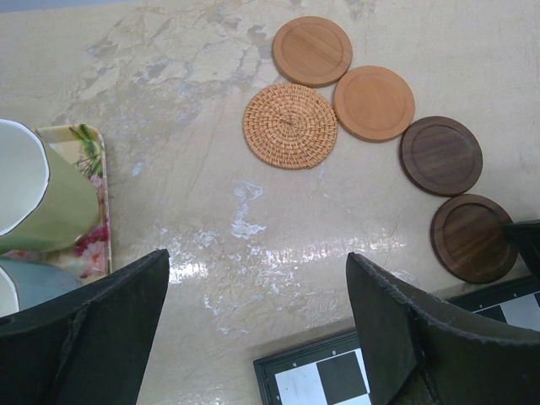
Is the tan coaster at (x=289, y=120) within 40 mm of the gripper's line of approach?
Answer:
Nope.
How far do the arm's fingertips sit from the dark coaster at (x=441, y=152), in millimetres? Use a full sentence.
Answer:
The separation between the fingertips and the dark coaster at (x=441, y=152) measures 282 mm.
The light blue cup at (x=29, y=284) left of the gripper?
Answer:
Yep.
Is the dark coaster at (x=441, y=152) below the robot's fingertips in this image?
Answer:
Nope.
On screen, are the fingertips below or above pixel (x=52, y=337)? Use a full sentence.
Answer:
The fingertips appear above pixel (x=52, y=337) in the photo.
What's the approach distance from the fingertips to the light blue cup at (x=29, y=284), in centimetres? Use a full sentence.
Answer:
Moving straight along its axis, the tool tip reaches the level of the light blue cup at (x=29, y=284) after 2.1 cm.
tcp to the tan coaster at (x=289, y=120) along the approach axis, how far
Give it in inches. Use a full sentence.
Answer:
In the pointing direction, the distance still to close between the jaws and the tan coaster at (x=289, y=120) is 8.5 in.
